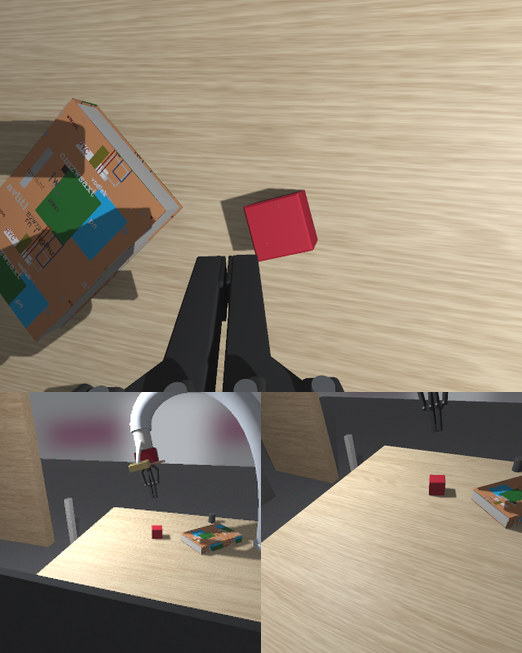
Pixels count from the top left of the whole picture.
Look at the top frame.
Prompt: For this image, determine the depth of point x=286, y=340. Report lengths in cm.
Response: 28 cm

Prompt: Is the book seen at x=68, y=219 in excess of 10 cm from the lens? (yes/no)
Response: yes

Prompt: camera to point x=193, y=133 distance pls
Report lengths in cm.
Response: 29 cm

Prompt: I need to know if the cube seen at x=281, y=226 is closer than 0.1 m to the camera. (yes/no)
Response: no

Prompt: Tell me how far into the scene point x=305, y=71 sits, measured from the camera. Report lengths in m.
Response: 0.26 m

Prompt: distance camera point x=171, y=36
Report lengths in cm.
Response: 29 cm

